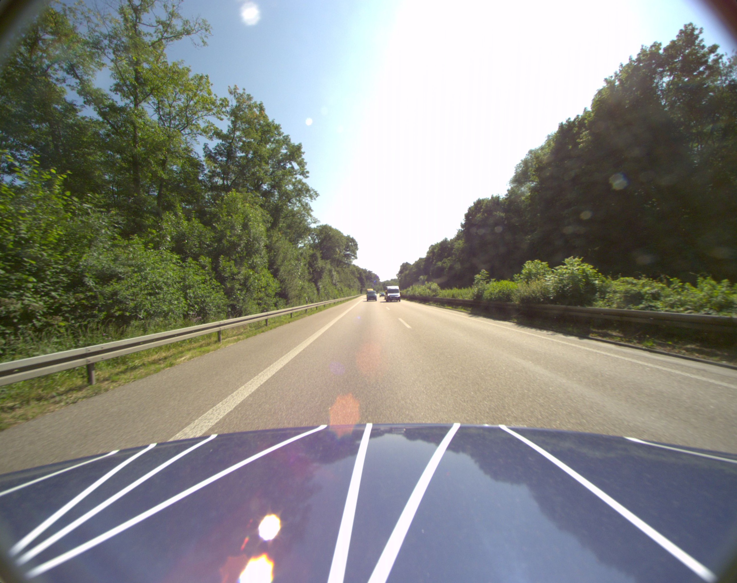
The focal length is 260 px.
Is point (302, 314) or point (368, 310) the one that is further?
point (368, 310)

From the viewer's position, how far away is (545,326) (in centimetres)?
976

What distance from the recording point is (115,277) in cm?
773

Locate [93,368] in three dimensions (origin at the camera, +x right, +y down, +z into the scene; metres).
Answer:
(-5.00, 1.33, 4.68)

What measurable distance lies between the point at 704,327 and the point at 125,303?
571 inches

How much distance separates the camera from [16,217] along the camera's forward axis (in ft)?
23.2

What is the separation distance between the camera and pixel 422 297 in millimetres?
33827

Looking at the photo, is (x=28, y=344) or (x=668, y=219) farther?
(x=668, y=219)

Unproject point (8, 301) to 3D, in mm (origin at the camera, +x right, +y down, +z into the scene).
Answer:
(-7763, 156, 5567)

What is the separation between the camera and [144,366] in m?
6.38

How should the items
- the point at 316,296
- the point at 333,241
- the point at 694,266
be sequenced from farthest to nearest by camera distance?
the point at 333,241, the point at 316,296, the point at 694,266

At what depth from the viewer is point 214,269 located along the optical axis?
49.8 ft

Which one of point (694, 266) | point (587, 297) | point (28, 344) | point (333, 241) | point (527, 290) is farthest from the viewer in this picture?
point (333, 241)

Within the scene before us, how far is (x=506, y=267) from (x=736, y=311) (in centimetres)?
4464

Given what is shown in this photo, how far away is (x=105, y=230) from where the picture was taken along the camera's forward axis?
7.85 meters

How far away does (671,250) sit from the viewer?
67.2ft

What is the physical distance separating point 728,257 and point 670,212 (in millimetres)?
4552

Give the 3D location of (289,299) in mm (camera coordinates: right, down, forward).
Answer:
(-6980, 483, 22361)

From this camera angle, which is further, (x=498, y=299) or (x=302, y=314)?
(x=302, y=314)

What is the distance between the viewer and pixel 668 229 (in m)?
20.2

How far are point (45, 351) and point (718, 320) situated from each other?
1454 cm

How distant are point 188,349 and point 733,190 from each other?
34.9 m

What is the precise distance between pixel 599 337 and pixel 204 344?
40.5ft
